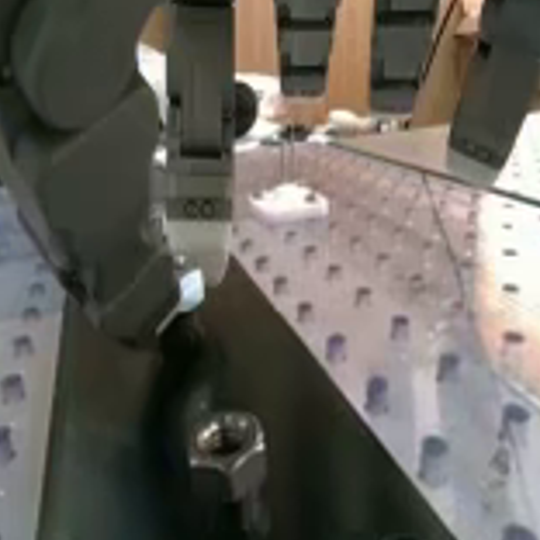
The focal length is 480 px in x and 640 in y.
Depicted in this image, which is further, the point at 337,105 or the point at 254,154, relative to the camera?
the point at 337,105

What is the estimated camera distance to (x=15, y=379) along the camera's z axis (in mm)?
149

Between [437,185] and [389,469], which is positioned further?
[437,185]

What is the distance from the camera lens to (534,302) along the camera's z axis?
6.54 inches

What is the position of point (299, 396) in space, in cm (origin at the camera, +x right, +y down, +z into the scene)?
(0.7, 2.3, 11.7)

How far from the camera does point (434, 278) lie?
0.627 feet

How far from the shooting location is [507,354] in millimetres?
141

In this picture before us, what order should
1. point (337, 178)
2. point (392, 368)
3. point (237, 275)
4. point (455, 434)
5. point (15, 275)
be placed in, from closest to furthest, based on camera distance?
point (455, 434), point (392, 368), point (237, 275), point (15, 275), point (337, 178)

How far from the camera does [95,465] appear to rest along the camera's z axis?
100 mm

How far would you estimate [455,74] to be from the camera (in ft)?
10.496

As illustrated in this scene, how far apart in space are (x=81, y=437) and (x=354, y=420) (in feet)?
0.203

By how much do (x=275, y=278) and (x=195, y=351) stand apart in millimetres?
71

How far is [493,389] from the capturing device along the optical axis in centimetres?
12.7

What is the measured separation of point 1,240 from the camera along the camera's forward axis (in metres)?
0.283

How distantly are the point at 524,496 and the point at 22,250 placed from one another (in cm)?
25.3

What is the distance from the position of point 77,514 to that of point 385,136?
50.4cm

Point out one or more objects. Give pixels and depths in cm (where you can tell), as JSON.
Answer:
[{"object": "larger nut", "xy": [188, 289]}, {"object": "bar", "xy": [299, 406], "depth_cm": 11.3}, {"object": "smaller nut", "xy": [226, 444], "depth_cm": 8.6}]

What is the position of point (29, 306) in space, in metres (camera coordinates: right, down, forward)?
(-0.100, 0.011, 0.198)
